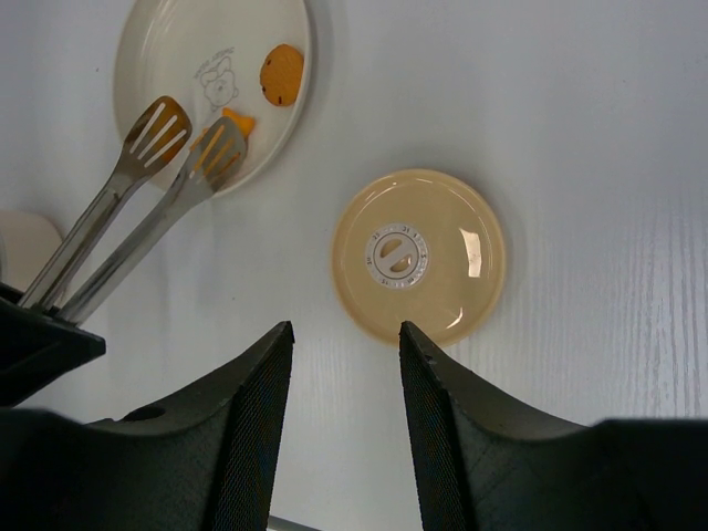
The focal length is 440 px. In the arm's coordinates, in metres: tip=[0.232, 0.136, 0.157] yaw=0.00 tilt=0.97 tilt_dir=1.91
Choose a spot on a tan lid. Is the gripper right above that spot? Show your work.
Tan lid: at (418, 257)
Spot straight below the gripper: (440, 304)
Gap right in the image ≈ -0.014 m
Gap up in the image ≈ 0.030 m
Image right, in the arm's axes = (cos(yaw), sin(yaw)) = (cos(0.00), sin(0.00)) = (1.000, 0.000)
Image up, in the arm's axes = (-sin(yaw), cos(yaw)) = (0.000, 1.000)
Move = gap right × image right + gap up × image up = -0.014 × (1.000, 0.000) + 0.030 × (0.000, 1.000) = (-0.014, 0.030) m
New position = tip + move = (0.232, 0.136) + (-0.014, 0.030) = (0.218, 0.166) m
Length of the move = √((-0.014)² + 0.030²) = 0.033 m
Lined up (within 0.02 m)? 0.033 ≥ 0.02, so no
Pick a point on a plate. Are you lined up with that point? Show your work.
Plate: at (197, 52)
Spot straight below the gripper: (440, 304)
Gap right in the image ≈ -0.204 m
Gap up in the image ≈ 0.204 m
Image right, in the arm's axes = (cos(yaw), sin(yaw)) = (cos(0.00), sin(0.00)) = (1.000, 0.000)
Image up, in the arm's axes = (-sin(yaw), cos(yaw)) = (0.000, 1.000)
Move = gap right × image right + gap up × image up = -0.204 × (1.000, 0.000) + 0.204 × (0.000, 1.000) = (-0.204, 0.204) m
New position = tip + move = (0.232, 0.136) + (-0.204, 0.204) = (0.028, 0.340) m
Length of the move = √((-0.204)² + 0.204²) = 0.288 m
Lined up (within 0.02 m)? 0.288 ≥ 0.02, so no
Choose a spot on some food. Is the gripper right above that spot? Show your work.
Food: at (281, 72)
Spot straight below the gripper: (440, 304)
Gap right in the image ≈ -0.115 m
Gap up in the image ≈ 0.166 m
Image right, in the arm's axes = (cos(yaw), sin(yaw)) = (cos(0.00), sin(0.00)) = (1.000, 0.000)
Image up, in the arm's axes = (-sin(yaw), cos(yaw)) = (0.000, 1.000)
Move = gap right × image right + gap up × image up = -0.115 × (1.000, 0.000) + 0.166 × (0.000, 1.000) = (-0.115, 0.166) m
New position = tip + move = (0.232, 0.136) + (-0.115, 0.166) = (0.117, 0.302) m
Length of the move = √((-0.115)² + 0.166²) = 0.202 m
Lined up (within 0.02 m)? 0.202 ≥ 0.02, so no
